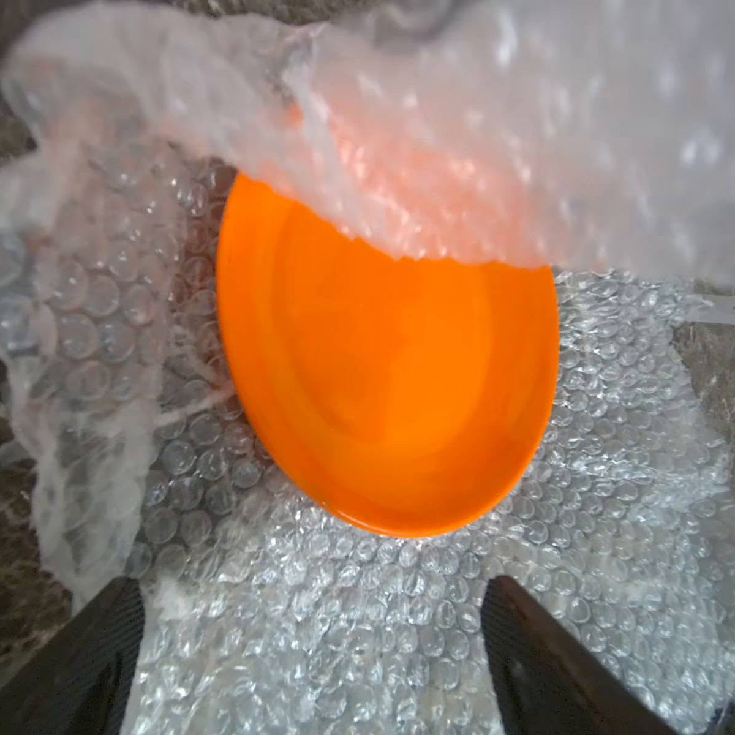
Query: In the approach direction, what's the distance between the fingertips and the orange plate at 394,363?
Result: about 7.6 centimetres
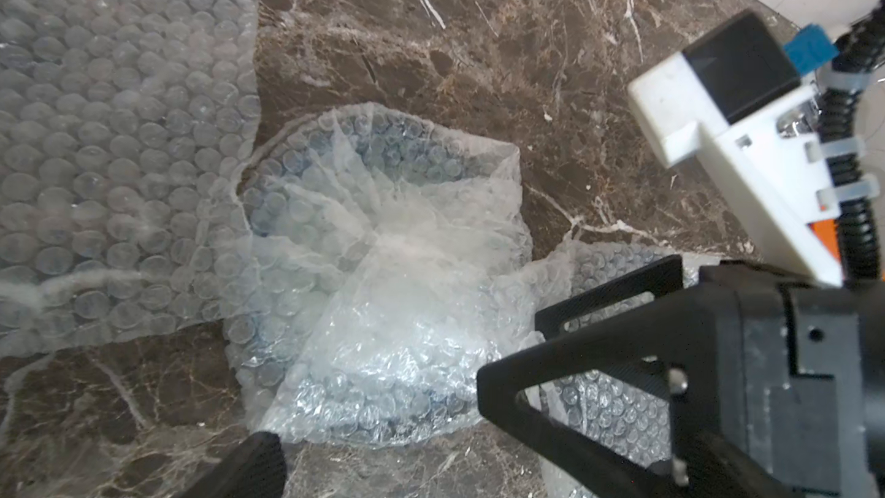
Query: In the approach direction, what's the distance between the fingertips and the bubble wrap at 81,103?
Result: about 11.2 centimetres
